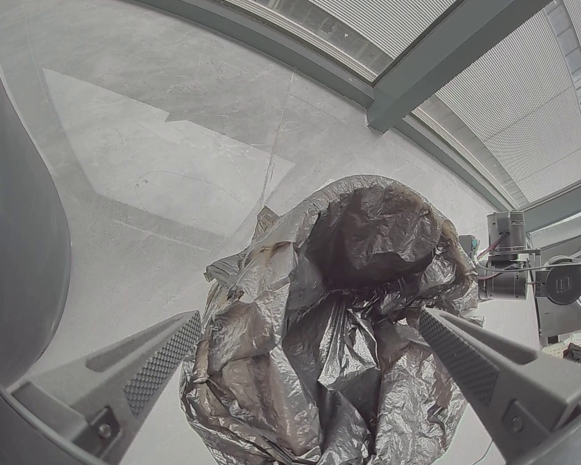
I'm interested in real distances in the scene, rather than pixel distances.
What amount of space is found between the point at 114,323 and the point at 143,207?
0.530ft

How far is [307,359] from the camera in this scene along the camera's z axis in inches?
9.96

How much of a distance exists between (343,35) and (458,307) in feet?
2.320

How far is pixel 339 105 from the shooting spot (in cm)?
59.8

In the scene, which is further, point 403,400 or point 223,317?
point 403,400

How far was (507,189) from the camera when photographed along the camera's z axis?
1.004 meters

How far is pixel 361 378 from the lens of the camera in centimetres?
21.7

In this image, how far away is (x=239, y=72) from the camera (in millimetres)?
463

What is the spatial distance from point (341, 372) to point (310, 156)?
407 mm

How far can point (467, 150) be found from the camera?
0.824 m

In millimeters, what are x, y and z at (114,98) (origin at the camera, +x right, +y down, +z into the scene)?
(-319, -223, 313)

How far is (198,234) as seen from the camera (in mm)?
335

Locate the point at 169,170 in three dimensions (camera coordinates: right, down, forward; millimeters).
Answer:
(-194, -93, 337)

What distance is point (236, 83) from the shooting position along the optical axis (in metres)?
0.450

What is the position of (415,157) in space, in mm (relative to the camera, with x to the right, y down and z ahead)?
(439, -254, 716)

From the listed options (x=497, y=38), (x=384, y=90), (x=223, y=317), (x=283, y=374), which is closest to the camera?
(x=283, y=374)

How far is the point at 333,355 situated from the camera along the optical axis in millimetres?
248

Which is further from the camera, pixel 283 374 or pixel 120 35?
pixel 120 35

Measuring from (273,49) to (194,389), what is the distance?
70.7 cm

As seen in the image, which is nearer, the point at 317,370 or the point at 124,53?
the point at 317,370

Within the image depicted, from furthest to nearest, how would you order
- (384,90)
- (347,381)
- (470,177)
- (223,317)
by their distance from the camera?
(470,177) > (384,90) > (347,381) > (223,317)

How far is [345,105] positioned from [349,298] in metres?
0.567

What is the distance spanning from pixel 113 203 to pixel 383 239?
0.353 meters
